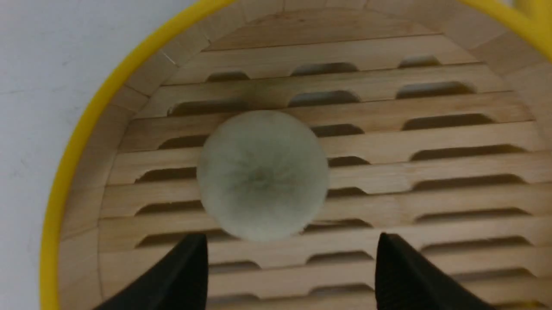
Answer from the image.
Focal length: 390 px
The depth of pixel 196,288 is 0.103 meters.
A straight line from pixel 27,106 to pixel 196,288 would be 0.170 meters long.
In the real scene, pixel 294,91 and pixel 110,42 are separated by 0.110 meters, point to point.
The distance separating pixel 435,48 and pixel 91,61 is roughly 0.180 meters.
